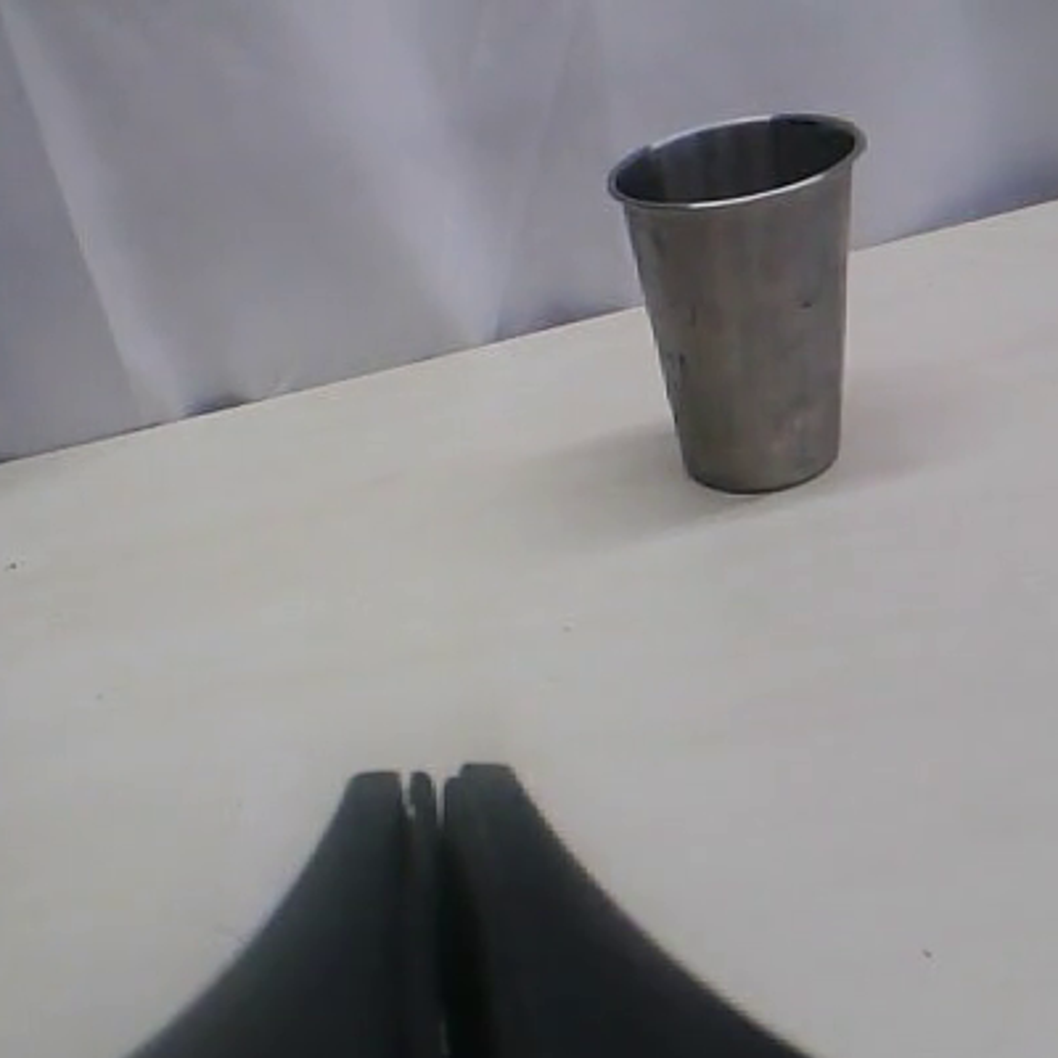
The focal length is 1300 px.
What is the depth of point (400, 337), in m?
0.68
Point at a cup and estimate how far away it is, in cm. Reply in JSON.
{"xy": [747, 297], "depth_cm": 45.8}
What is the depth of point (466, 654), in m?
0.47
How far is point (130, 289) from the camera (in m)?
0.65
